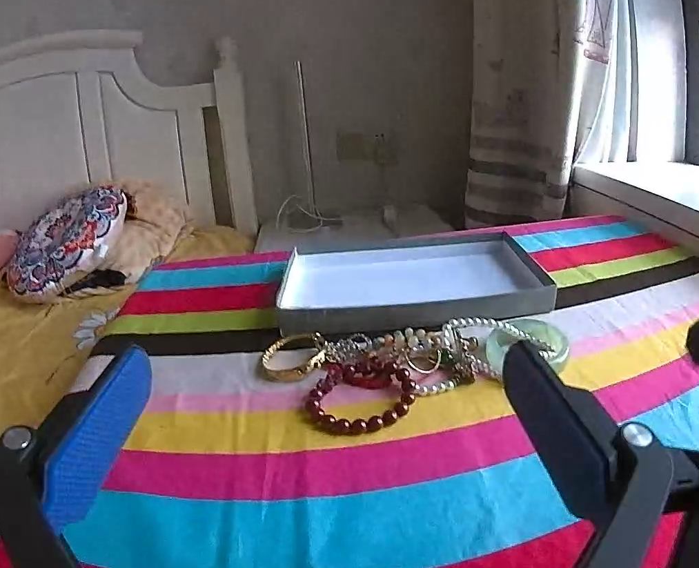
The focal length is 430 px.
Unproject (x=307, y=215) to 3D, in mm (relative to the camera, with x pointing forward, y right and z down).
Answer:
(1177, -117, -190)

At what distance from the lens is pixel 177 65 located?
101.1 cm

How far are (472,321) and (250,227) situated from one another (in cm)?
92.7

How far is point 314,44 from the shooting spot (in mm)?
1037

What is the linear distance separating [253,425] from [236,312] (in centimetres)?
18.5

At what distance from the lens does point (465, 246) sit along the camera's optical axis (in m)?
0.56

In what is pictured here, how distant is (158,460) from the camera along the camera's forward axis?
274 mm

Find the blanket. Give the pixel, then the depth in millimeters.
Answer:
[330,518], 234 millimeters

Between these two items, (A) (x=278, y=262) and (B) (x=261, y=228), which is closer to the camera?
(A) (x=278, y=262)

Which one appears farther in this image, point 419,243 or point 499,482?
point 419,243

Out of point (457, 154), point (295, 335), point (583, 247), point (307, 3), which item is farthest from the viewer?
point (457, 154)

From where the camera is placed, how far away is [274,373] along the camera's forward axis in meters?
0.36

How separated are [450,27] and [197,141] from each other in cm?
81.0

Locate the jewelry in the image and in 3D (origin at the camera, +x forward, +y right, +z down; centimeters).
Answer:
(413, 361), at (36.8, 5.6, 6.8)

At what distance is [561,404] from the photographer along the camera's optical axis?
0.08m

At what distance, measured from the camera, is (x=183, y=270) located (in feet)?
1.91

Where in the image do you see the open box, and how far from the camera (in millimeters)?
(415, 308), 411 millimeters

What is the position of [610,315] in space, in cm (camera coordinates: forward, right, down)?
(39.6, 27.9, 4.3)

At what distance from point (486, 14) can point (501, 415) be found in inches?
37.57

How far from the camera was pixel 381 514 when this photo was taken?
23.5 cm
